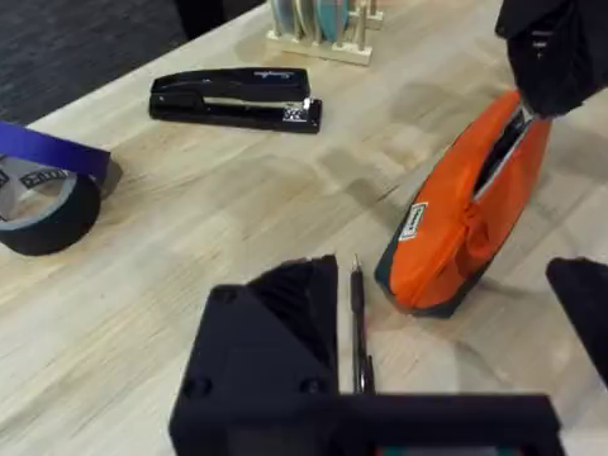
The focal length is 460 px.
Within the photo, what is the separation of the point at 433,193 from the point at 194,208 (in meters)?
0.229

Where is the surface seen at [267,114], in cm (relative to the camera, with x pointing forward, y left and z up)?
(49.3, 3.7, 12.0)

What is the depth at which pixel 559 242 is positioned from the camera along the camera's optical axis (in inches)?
16.52

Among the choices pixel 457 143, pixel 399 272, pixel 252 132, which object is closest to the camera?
pixel 399 272

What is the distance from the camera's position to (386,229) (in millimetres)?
435

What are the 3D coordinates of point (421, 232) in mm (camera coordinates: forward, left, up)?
(363, -94, -4)

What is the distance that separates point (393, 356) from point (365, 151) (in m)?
0.215

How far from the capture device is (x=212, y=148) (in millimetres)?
493

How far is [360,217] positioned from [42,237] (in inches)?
11.15

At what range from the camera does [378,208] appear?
17.61 inches

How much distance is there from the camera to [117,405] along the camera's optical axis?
0.371m

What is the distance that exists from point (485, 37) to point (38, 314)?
0.570 metres

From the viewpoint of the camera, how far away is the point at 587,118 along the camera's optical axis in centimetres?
49.2

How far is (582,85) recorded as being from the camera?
0.874 feet

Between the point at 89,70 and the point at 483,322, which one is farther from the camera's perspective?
the point at 89,70

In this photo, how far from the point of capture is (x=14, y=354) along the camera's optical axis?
396 millimetres

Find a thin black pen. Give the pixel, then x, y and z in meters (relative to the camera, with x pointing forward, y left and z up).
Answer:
(356, 323), at (0.385, -0.045, -0.081)

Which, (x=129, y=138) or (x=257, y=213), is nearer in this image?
(x=257, y=213)
